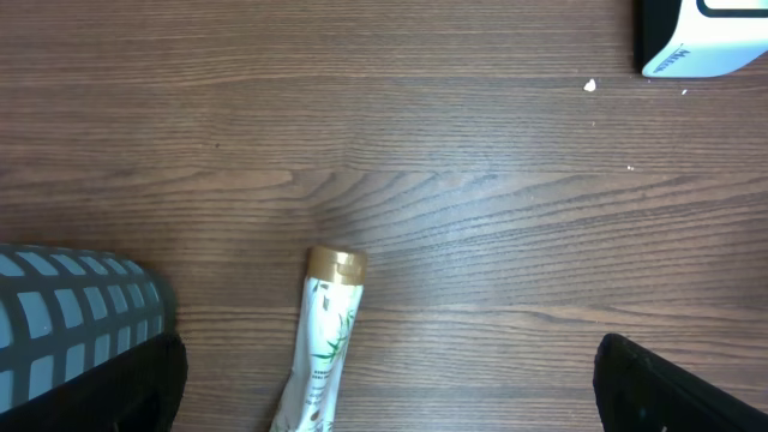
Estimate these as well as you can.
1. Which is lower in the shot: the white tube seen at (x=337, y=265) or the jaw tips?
the jaw tips
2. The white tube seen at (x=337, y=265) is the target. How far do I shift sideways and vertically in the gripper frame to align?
0.037 m to the left, 0.094 m down
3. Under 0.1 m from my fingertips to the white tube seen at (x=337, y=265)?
no
